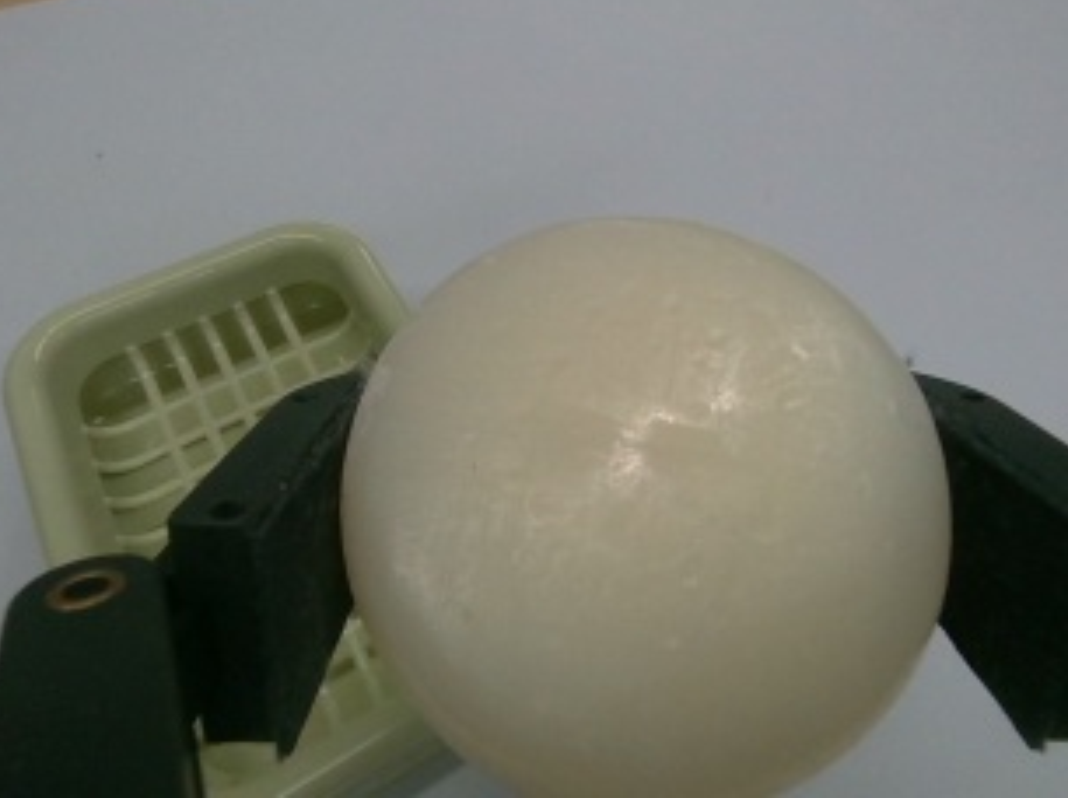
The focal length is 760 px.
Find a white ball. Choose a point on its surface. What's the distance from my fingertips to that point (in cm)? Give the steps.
Where the fingertips would meet: at (615, 428), depth ≈ 11.4 cm
White ball: at (649, 526), depth ≈ 6.8 cm
Forward = object depth − fingertip depth = 6.8 − 11.4 = -4.6 cm
Right of the fingertips ≈ -0.1 cm
Down from the fingertips ≈ 0.6 cm
Straight-line distance = √(forward² + right² + down²) = √((-4.6)² + (-0.1)² + 0.6²) = 4.6 cm
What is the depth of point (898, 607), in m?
0.071
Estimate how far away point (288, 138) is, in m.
0.248
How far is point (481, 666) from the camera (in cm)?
6.7
